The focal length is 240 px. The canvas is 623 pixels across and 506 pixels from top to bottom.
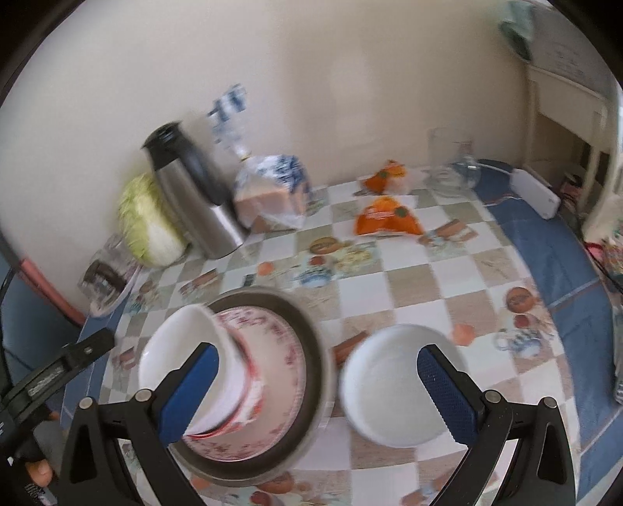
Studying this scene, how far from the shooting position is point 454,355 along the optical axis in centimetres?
18.2

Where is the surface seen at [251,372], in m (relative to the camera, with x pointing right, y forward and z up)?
(-0.053, 0.181, -0.081)

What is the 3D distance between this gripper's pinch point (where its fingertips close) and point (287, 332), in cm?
11.8

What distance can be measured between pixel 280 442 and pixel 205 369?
0.130 meters

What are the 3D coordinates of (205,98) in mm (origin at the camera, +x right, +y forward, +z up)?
(-221, 344, 351)

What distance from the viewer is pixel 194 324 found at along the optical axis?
19.4 centimetres

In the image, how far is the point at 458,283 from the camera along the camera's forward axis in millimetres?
277

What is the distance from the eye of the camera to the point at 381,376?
0.218 meters

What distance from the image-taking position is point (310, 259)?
0.376 metres

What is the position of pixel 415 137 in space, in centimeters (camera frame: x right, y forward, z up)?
(21.3, 41.9, 29.3)

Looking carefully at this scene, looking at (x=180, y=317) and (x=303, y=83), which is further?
(x=303, y=83)

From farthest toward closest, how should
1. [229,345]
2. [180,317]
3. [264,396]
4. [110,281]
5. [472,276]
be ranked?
[110,281]
[472,276]
[264,396]
[180,317]
[229,345]

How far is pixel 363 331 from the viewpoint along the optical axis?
0.279 metres

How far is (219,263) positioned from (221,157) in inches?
9.13

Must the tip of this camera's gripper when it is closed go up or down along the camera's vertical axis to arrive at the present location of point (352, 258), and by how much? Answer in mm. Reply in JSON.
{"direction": "up", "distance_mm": 60}

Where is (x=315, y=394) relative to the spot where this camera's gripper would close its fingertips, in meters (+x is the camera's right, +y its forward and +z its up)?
(-0.001, 0.060, -0.068)

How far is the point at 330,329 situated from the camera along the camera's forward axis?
0.293m

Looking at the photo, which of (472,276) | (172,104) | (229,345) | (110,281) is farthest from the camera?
(110,281)

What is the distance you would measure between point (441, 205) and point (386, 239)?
137 mm

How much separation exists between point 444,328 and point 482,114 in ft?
1.603

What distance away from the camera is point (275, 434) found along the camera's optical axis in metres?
0.179

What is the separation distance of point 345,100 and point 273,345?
0.441 m

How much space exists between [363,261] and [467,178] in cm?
24.2

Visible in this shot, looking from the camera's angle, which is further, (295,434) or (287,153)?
(287,153)

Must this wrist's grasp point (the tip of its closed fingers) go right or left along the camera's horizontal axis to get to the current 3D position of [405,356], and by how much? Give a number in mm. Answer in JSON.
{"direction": "right", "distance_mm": 89}

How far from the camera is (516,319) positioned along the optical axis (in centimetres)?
21.9

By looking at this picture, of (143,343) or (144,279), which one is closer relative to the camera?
(143,343)
